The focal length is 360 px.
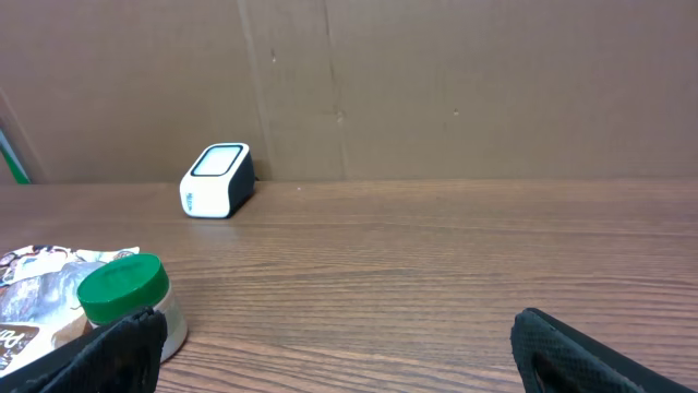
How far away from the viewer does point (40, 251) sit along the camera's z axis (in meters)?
0.418

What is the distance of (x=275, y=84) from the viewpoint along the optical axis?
0.611 meters

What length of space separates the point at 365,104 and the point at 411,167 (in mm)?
135

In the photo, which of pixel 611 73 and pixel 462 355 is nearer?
pixel 462 355

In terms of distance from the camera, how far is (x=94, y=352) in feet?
0.226

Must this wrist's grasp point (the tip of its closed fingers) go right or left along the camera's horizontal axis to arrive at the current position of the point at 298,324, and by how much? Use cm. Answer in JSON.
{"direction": "left", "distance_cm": 4.6}

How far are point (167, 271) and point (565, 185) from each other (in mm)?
590

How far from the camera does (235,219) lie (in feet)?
1.842

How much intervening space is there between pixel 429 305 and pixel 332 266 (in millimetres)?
126

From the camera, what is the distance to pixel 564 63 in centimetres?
50.0

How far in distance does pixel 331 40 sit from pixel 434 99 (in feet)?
0.620

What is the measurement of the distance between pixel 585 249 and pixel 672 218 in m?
0.141

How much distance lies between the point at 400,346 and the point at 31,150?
992 mm

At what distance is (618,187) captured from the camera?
526 millimetres

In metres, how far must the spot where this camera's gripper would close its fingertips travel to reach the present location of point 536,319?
0.047

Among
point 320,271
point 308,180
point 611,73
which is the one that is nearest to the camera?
point 320,271

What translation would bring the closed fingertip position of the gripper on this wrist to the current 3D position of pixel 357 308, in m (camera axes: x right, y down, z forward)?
(0.012, 0.080, 0.263)

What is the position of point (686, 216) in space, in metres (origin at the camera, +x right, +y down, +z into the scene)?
(0.426, 0.027, 0.438)

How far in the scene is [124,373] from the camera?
76 mm

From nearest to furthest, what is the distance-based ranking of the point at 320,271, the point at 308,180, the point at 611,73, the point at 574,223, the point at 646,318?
the point at 646,318
the point at 320,271
the point at 574,223
the point at 611,73
the point at 308,180

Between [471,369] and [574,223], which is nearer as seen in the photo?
[471,369]

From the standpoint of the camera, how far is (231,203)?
560mm

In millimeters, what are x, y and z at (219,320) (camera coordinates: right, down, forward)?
(-130, 129, 363)

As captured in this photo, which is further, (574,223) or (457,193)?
(457,193)

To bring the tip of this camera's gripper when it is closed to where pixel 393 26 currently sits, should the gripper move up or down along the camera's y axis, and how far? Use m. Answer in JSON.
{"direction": "up", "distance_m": 0.287}

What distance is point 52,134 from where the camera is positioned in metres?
0.798

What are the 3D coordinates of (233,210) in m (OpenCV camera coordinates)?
(-0.180, 0.024, 0.570)
